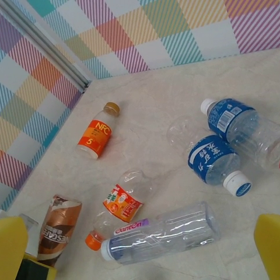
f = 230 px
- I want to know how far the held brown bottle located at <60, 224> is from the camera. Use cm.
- 40.0 centimeters
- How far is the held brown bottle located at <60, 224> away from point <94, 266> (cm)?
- 9.5 centimeters
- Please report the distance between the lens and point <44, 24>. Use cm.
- 72.1 centimeters
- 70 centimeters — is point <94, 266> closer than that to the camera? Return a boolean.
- True
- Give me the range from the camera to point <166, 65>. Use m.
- 0.643 meters
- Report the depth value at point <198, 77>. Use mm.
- 528 millimeters
